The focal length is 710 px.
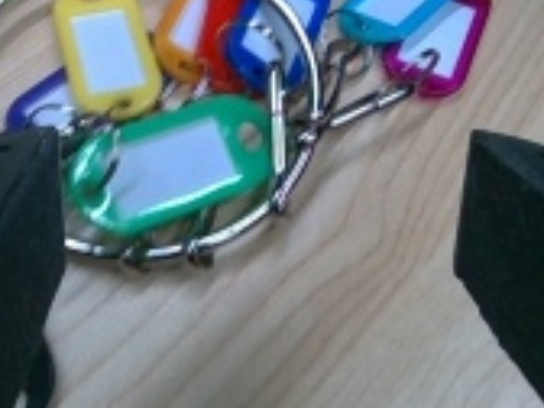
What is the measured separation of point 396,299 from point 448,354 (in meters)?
0.01

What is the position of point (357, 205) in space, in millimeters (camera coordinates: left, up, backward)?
(-19, 0, -166)

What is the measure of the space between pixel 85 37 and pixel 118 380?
0.08 metres

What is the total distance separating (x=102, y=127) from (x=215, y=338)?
0.05 meters

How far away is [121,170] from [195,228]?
20 millimetres

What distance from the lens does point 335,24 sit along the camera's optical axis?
0.616 ft

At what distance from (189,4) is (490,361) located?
107 mm

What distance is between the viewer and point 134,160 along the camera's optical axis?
0.14 meters

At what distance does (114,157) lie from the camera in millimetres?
143

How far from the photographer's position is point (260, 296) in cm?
15.3

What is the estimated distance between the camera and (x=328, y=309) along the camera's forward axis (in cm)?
15.4

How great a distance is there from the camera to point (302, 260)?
15.8 centimetres

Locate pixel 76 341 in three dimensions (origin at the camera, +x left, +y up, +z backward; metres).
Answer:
(0.040, -0.028, -0.142)

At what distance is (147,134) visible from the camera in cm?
14.7

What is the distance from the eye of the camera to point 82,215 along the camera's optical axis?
0.14m

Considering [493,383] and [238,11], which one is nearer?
[493,383]

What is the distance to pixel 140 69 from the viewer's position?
0.544 ft

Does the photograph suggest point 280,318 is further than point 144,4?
No

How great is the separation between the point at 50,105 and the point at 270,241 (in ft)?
0.20

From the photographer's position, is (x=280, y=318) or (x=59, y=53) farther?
(x=59, y=53)

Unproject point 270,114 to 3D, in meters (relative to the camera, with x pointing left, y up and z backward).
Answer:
(0.001, 0.020, -0.157)
